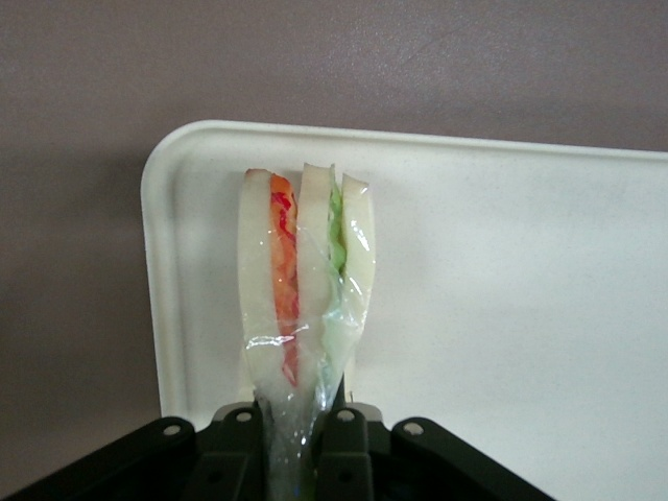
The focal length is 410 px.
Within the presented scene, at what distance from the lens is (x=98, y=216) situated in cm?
19.0

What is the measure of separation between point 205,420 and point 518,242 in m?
0.195

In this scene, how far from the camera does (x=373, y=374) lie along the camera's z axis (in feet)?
0.743

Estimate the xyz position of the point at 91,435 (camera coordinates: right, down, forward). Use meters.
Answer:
(-0.139, 0.102, 0.228)

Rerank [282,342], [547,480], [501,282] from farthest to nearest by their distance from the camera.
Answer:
[547,480] → [501,282] → [282,342]

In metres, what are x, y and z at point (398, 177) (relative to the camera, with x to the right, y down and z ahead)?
(0.029, -0.037, 0.193)

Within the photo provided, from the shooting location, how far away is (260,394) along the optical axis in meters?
0.123

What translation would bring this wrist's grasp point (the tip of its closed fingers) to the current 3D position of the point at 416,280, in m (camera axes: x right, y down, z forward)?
(0.054, -0.040, 0.048)

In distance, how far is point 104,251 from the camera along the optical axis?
0.639ft

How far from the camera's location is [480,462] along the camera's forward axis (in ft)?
0.316

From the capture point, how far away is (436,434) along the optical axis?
0.353 feet

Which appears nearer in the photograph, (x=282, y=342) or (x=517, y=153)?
(x=282, y=342)

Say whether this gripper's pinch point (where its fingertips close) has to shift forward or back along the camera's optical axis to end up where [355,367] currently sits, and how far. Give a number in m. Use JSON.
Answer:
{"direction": "forward", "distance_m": 0.060}

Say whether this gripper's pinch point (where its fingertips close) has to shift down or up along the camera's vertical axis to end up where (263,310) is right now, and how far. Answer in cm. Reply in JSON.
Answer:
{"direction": "up", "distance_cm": 3.5}

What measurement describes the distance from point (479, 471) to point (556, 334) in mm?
165

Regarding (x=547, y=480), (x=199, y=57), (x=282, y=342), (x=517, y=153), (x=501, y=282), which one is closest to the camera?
(x=282, y=342)

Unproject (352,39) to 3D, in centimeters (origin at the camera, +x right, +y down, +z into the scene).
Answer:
(0.7, -9.4, 17.4)

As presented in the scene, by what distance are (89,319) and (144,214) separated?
0.068 meters

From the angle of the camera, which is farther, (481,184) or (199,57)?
(481,184)

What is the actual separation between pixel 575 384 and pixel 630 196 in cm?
11.4

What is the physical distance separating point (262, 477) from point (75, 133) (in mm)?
163

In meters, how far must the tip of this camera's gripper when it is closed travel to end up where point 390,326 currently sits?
0.070

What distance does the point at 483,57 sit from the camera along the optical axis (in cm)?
18.0

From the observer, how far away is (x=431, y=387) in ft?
0.765

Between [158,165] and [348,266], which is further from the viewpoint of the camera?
[158,165]

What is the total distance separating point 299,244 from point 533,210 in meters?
0.131

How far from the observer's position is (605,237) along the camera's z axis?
0.698ft
